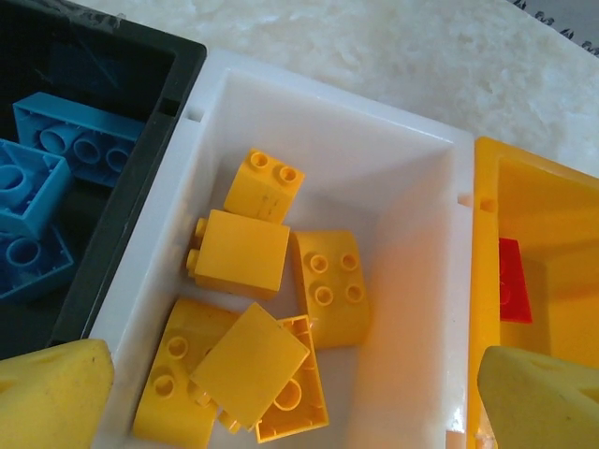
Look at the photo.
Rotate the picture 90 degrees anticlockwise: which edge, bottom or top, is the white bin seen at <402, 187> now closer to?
Top.

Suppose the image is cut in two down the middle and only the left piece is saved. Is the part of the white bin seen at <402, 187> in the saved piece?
No.

